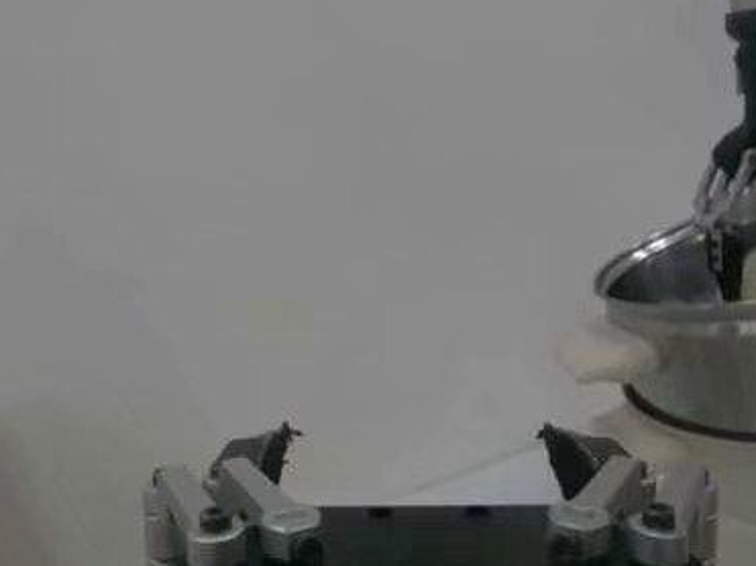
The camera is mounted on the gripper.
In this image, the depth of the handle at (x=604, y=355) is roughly 39.0 centimeters.
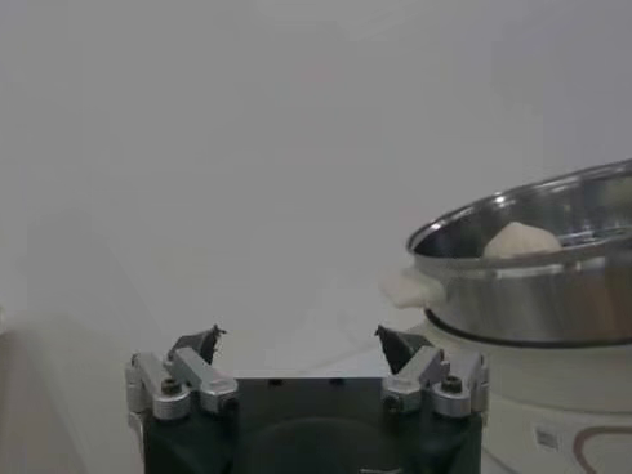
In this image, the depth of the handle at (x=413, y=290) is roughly 39.1 centimeters.
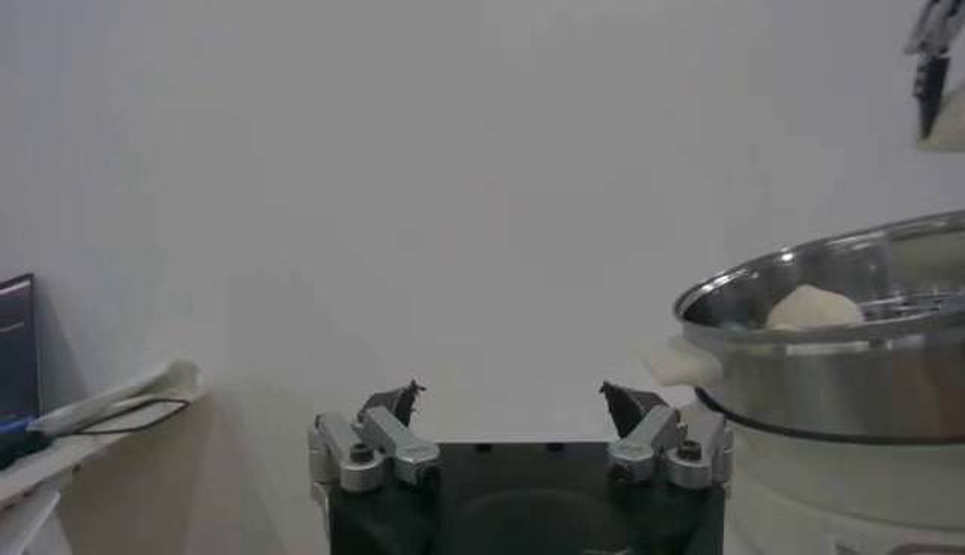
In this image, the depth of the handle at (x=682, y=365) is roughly 38.0 centimeters.
